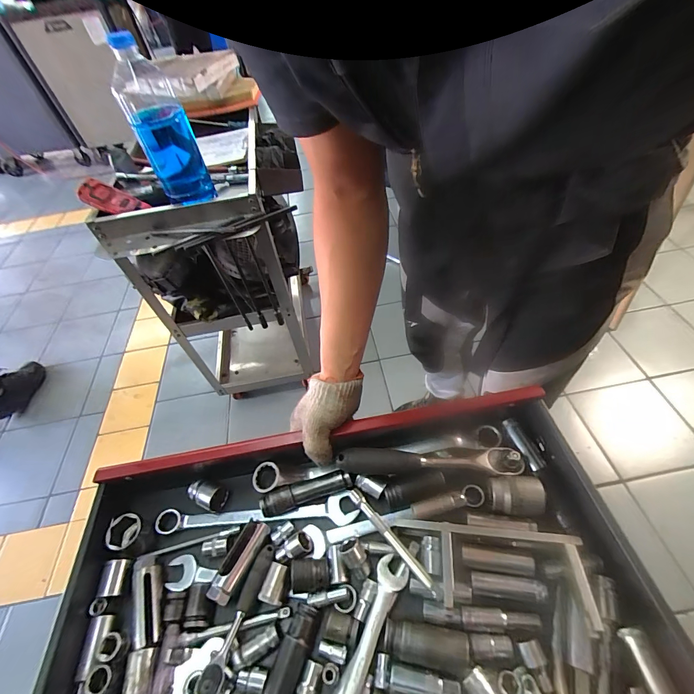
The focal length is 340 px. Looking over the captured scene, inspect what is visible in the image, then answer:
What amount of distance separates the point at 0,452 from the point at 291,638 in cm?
155.2

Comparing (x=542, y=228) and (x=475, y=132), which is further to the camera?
(x=542, y=228)

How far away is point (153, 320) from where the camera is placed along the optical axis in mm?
1796

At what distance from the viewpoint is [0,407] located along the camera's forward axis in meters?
1.375

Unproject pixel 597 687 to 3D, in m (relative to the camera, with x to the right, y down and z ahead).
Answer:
(0.234, 0.318, 0.320)

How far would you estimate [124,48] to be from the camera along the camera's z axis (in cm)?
55.7

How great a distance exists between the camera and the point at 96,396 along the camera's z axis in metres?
1.461

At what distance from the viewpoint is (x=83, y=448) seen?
132.5cm

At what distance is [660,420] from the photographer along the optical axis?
1.113 metres

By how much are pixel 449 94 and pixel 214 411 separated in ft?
4.876

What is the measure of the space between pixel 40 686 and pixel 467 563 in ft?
1.443

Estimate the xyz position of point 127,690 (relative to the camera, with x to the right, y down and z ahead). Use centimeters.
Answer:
(-21.6, 33.8, 33.7)

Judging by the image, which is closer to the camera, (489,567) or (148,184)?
(489,567)

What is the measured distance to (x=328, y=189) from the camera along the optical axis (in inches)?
16.20

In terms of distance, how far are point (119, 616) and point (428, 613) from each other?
351 millimetres

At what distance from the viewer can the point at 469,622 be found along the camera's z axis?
0.355 meters

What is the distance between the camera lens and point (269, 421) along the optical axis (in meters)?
1.400

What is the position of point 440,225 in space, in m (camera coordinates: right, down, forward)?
(0.126, -0.166, 0.466)

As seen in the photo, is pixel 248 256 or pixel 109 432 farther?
pixel 109 432

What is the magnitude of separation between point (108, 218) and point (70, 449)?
3.373ft

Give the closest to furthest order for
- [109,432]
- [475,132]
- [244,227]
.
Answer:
[475,132] → [244,227] → [109,432]

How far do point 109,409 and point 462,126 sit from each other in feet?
5.298

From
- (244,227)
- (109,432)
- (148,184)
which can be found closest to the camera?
(244,227)
